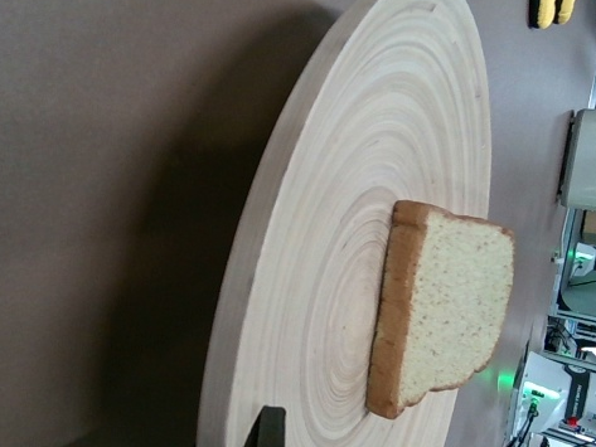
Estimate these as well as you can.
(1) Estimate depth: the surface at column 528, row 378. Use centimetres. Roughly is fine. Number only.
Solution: 116
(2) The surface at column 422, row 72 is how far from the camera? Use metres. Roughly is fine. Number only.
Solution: 0.23
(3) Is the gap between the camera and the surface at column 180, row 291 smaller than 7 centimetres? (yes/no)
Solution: No
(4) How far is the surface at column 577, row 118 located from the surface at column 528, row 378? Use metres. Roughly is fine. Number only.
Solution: 0.64
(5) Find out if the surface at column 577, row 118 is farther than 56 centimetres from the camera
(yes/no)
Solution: Yes
